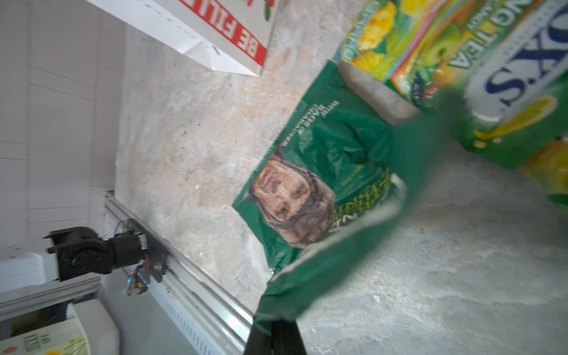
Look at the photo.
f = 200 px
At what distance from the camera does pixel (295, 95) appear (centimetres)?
Roughly 23.8 cm from the viewpoint.

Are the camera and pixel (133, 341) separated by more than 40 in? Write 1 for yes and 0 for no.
0

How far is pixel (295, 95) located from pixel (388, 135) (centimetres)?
Around 11.7 cm.

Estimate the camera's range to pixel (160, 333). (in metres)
It's about 0.444 m away.

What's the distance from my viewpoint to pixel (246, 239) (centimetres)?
The depth is 29.0 cm.

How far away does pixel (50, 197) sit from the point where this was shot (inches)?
22.1 in or so.

